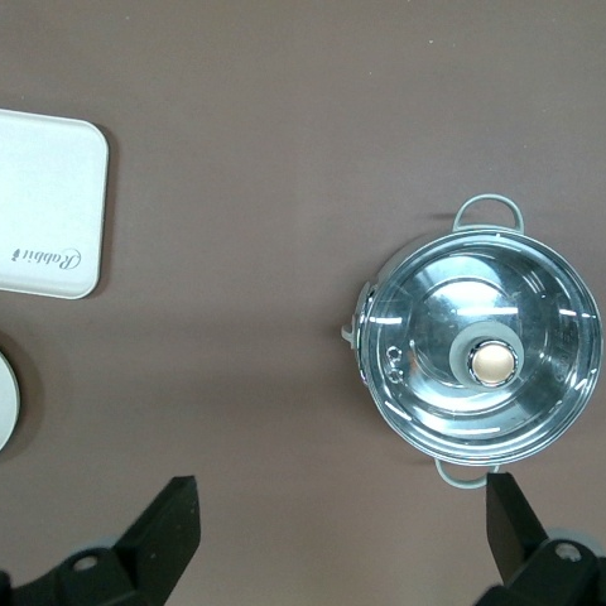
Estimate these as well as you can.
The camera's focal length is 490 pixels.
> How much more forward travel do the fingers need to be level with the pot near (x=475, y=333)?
About 284 millimetres.
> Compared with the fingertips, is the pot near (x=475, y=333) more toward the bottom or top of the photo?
Top.
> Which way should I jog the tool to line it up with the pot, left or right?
Right.
